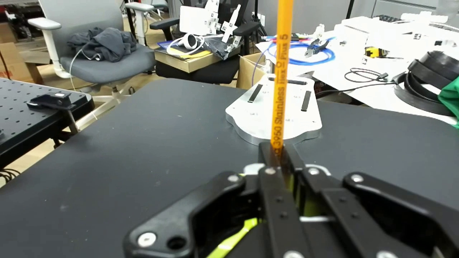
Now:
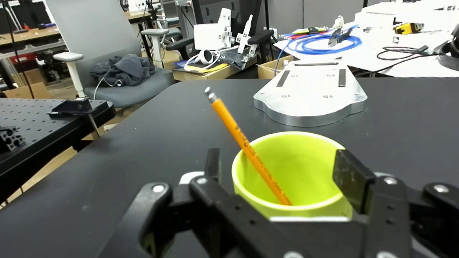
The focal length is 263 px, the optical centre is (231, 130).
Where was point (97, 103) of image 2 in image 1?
[76, 97]
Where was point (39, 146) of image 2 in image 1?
[18, 140]
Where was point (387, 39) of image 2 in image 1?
[356, 59]
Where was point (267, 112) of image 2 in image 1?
[236, 128]
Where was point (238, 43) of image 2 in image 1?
[223, 31]
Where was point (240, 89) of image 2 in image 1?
[216, 98]
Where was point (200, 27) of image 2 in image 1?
[187, 9]
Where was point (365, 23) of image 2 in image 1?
[342, 36]
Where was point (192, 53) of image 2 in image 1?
[176, 34]
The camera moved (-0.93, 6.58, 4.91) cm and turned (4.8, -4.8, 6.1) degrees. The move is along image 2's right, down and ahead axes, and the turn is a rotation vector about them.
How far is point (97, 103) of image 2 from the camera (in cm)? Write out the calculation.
Match in image 1: (76, 97)
Lens distortion: small
Corrected for the turn = (76, 97) rotated by (-4.8, 4.8, -6.1) degrees = (104, 135)
Disparity in y = 135 - 103 = 32 px
Pixels from centre = 135 - 130 = 5 px
Depth = (focal length · move down - pixels from centre · move ahead) / disparity = (263 · 6.58 - 5 · 4.91) / 32 = (1730.54 - 24.55) / 32 = 1705.99 / 32 = 53.3 cm
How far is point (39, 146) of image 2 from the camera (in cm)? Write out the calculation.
Match in image 1: (18, 140)
Lens distortion: small
Corrected for the turn = (18, 140) rotated by (-4.8, 4.8, -6.1) degrees = (54, 181)
Disparity in y = 181 - 146 = 35 px
Pixels from centre = 181 - 130 = 51 px
Depth = (focal length · move down - pixels from centre · move ahead) / disparity = (263 · 6.58 - 51 · 4.91) / 35 = (1730.54 - 250.41) / 35 = 1480.13 / 35 = 42.3 cm
